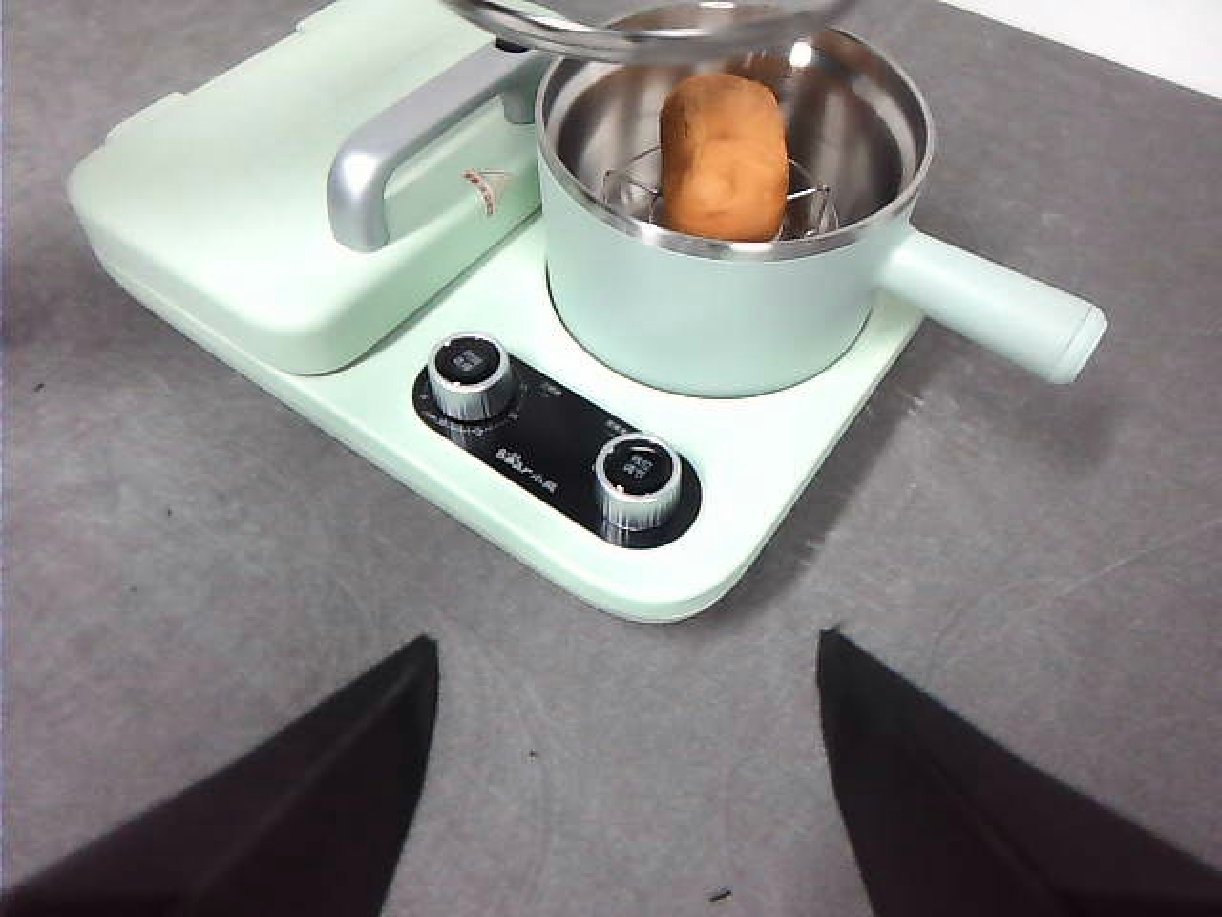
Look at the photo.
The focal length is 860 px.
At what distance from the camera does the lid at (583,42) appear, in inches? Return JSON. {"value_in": 11.9}
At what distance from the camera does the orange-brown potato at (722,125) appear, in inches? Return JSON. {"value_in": 13.3}
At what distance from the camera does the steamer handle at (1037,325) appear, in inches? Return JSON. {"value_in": 12.4}
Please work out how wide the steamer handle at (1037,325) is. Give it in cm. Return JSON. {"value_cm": 2.9}
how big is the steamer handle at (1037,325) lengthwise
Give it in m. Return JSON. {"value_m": 0.079}
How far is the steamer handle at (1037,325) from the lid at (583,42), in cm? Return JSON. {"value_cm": 19.2}
